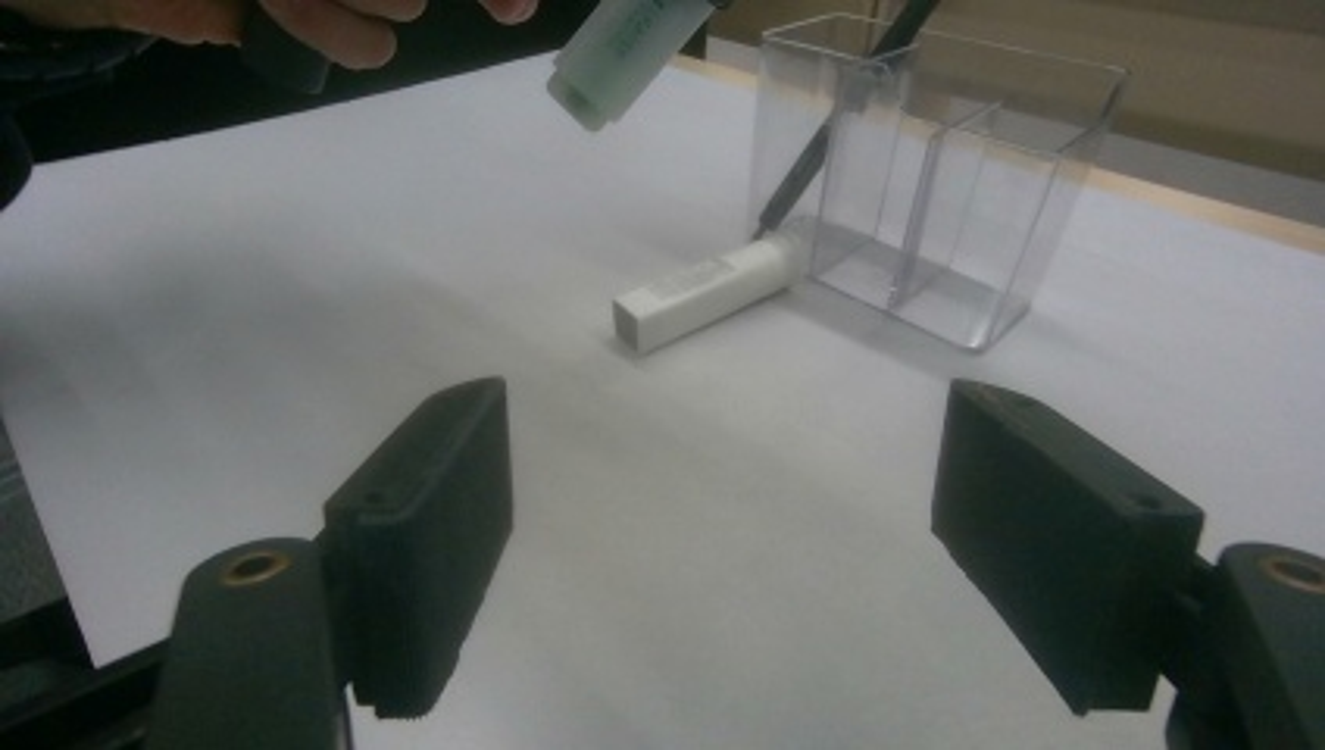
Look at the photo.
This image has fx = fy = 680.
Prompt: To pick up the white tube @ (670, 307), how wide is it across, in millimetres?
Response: about 25 mm

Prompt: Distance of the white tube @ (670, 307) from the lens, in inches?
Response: about 10.6 in

